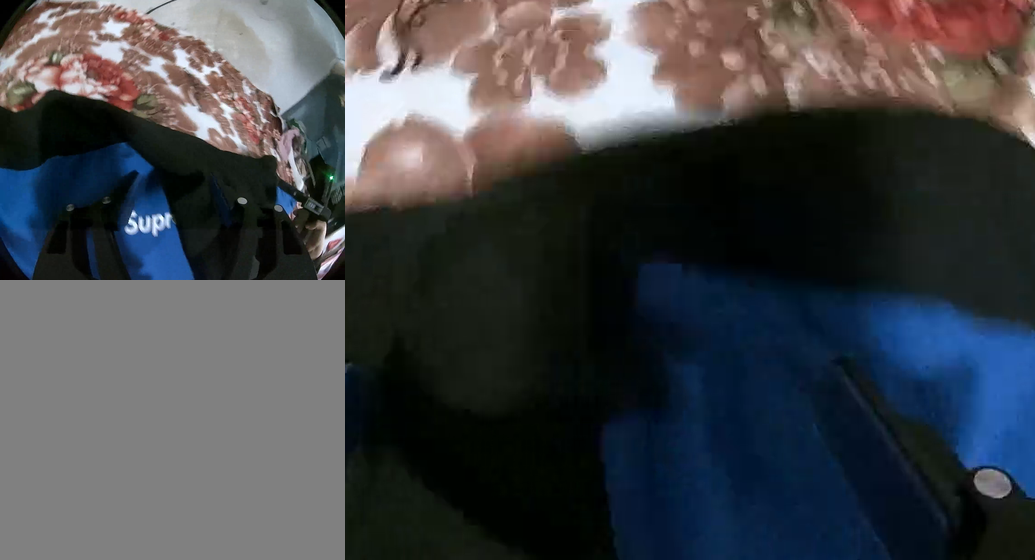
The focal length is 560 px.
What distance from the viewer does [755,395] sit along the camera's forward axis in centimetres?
14.0

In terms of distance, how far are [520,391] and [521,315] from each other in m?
0.021

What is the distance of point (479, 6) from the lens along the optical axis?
0.294 m

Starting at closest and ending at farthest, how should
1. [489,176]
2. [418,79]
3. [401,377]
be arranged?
[401,377] → [489,176] → [418,79]

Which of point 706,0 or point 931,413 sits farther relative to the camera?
point 706,0

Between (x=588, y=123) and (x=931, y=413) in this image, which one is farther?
(x=588, y=123)

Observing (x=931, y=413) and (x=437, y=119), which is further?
(x=437, y=119)

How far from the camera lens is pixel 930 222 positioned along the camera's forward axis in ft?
0.512

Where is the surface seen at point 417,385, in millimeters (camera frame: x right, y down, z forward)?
(-71, 30, 134)

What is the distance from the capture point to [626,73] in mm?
256

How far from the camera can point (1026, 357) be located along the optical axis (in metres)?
0.146

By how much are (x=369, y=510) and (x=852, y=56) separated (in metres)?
0.272

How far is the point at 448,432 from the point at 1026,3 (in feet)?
1.178

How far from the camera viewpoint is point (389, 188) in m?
0.234

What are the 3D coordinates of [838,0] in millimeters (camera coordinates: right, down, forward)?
(88, -150, 274)

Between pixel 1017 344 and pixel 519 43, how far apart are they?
10.73 inches

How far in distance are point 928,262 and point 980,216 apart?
0.027 metres

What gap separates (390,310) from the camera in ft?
0.474

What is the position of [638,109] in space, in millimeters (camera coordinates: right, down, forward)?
(-22, -77, 244)

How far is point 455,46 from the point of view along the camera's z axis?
0.910ft

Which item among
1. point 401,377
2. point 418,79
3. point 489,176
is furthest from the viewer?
point 418,79

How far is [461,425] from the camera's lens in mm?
130

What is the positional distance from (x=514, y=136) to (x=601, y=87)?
0.157 ft
